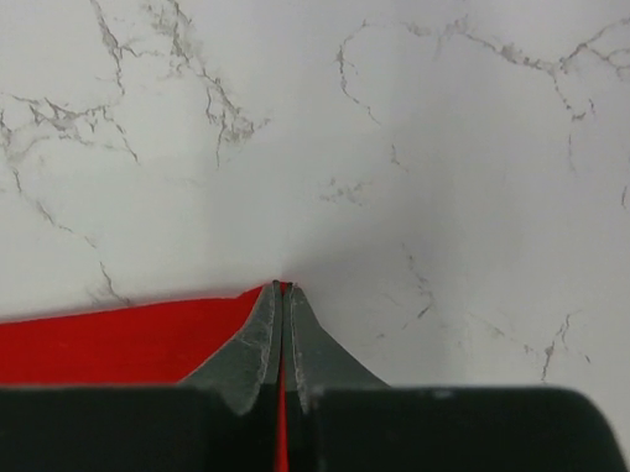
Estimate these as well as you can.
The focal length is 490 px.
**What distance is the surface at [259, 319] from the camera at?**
11.6 centimetres

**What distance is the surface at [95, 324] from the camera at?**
16.3 centimetres

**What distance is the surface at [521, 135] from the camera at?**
14.4 centimetres

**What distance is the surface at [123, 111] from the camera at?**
15.9 centimetres

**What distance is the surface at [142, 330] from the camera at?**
16.1 centimetres

